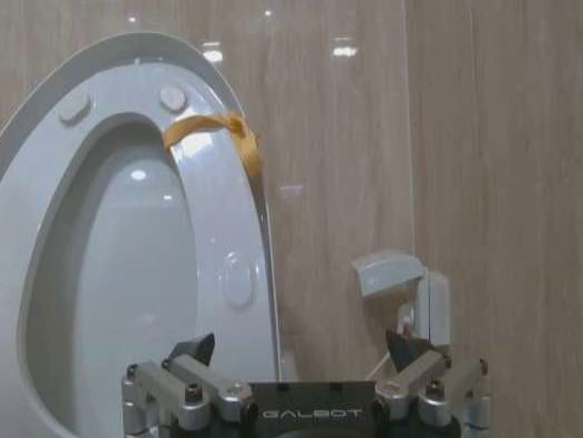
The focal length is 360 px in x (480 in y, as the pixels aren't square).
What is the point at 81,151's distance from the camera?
45.6 cm

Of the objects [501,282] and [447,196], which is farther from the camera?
[447,196]

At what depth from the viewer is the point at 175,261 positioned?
1.511 ft

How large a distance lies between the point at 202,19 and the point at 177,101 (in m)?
0.354

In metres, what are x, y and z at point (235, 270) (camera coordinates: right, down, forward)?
(-0.058, 0.040, 0.371)

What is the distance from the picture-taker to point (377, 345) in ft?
2.233

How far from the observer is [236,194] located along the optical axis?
41.4cm

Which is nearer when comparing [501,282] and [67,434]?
[67,434]

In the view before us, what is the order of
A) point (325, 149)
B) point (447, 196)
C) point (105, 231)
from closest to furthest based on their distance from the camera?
point (105, 231)
point (447, 196)
point (325, 149)

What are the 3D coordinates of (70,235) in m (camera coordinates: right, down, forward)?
(-0.285, 0.016, 0.459)

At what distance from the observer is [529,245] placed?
1.354 ft

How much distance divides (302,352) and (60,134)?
47.7cm

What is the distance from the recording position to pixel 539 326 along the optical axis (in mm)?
399

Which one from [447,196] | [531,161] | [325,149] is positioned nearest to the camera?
[531,161]

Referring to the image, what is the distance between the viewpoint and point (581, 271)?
1.119 feet

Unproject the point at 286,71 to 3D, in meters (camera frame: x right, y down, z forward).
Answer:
(-0.010, -0.222, 0.736)

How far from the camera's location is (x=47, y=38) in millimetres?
750

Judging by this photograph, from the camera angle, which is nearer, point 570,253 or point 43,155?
point 570,253

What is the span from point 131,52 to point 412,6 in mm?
537

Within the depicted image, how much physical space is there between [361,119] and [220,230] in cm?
42.1

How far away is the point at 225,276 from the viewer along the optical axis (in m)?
0.370

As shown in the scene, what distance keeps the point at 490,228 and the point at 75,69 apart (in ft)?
1.965

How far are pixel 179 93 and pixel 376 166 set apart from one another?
0.398m
